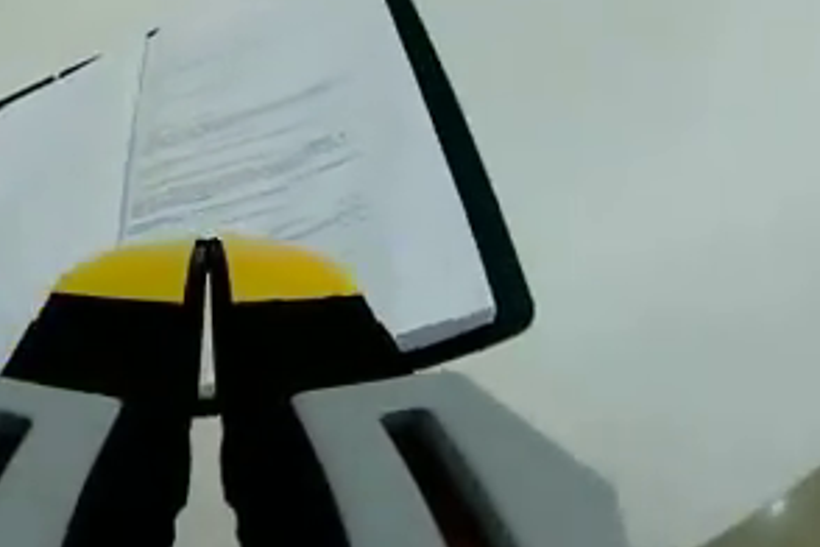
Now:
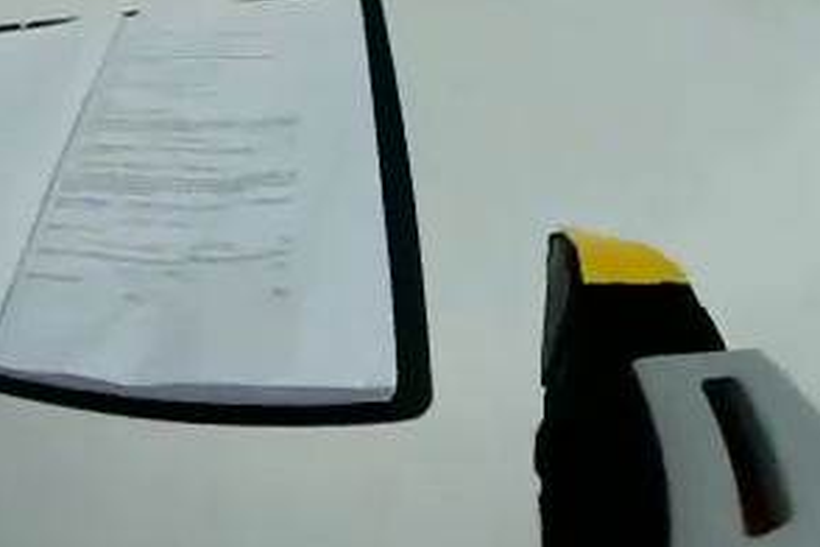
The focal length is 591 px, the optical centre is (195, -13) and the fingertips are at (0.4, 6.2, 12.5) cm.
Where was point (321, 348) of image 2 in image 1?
[415, 290]
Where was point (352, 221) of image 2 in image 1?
[412, 159]
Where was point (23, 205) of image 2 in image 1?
[103, 242]
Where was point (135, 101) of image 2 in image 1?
[178, 113]
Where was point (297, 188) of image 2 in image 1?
[350, 146]
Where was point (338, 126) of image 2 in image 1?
[375, 75]
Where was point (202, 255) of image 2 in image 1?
[280, 237]
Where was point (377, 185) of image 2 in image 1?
[426, 117]
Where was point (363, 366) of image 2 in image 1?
[460, 297]
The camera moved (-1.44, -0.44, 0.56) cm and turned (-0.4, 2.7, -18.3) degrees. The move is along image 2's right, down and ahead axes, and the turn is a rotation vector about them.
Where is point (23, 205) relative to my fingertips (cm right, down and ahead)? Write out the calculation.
In image 1: (103, 242)
Lens distortion: significant, but it mostly cancels in the depth
With the camera's turn undone = (103, 242) rotated by (0.4, -2.7, 18.3) degrees = (-1, 194)
Shift in x = -1 - 23 = -24 px
Pixels from centre = -1 - 195 = -196 px
Depth = (focal length * move right - pixels from centre * move ahead) / shift = (591 * (-1.44) - (-196) * 0.56) / (-24) = (-851.04 - (-109.76)) / (-24) = -741.28 / (-24) = 30.9 cm
Right of the camera ≈ -9.8 cm
Down from the camera ≈ 12.3 cm
From the fingertips = (right, down, depth) - fingertips = (-9.8, 12.3, 30.9) - (0.4, 6.2, 12.5) = (-10.2, 6.1, 18.4) cm
If I closed now, would that point be between the fingertips? no
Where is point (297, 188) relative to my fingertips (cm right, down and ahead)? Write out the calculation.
In image 1: (350, 146)
Lens distortion: small
With the camera's turn undone = (350, 146) rotated by (0.4, -2.7, 18.3) degrees = (265, 176)
Shift in x = 265 - 297 = -32 px
Pixels from centre = 265 - 195 = 70 px
Depth = (focal length * move right - pixels from centre * move ahead) / shift = (591 * (-1.44) - 70 * 0.56) / (-32) = (-851.04 - 39.2) / (-32) = -890.24 / (-32) = 27.8 cm
Right of the camera ≈ 5.0 cm
Down from the camera ≈ 9.9 cm
From the fingertips = (right, down, depth) - fingertips = (5.0, 9.9, 27.8) - (0.4, 6.2, 12.5) = (4.6, 3.7, 15.3) cm
If I closed now, would that point be between the fingertips? no
